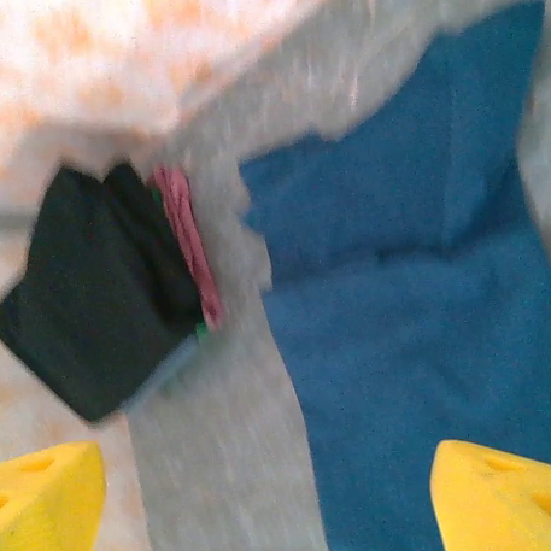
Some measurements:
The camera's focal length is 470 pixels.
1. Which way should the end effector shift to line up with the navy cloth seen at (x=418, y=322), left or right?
right
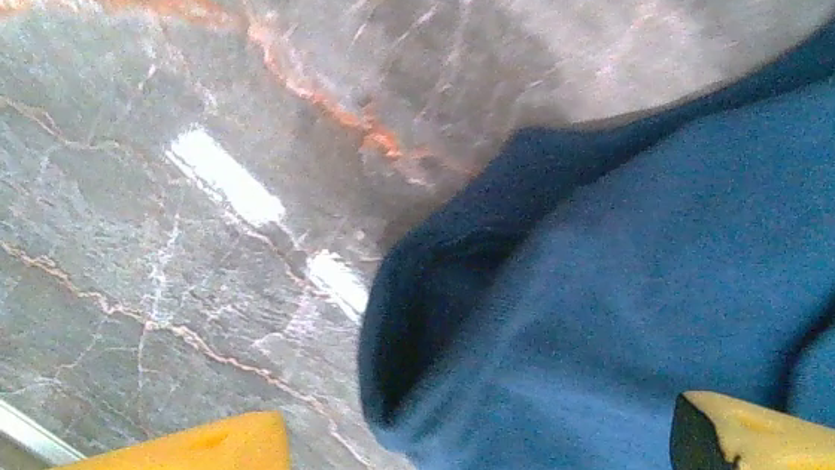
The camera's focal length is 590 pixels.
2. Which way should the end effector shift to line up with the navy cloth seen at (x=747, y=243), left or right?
right
